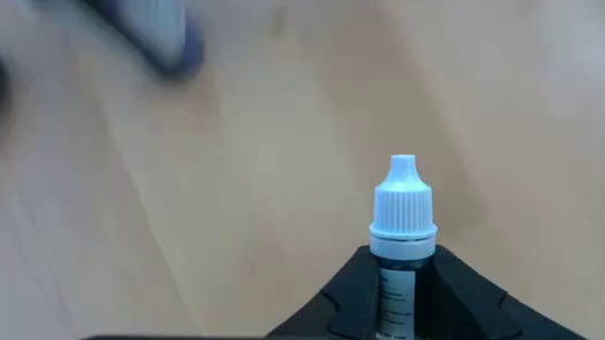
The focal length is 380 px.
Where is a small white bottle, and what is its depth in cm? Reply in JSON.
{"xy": [403, 230], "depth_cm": 9.3}
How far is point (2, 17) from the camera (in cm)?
16.3
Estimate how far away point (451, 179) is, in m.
0.168
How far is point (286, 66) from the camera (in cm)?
16.8
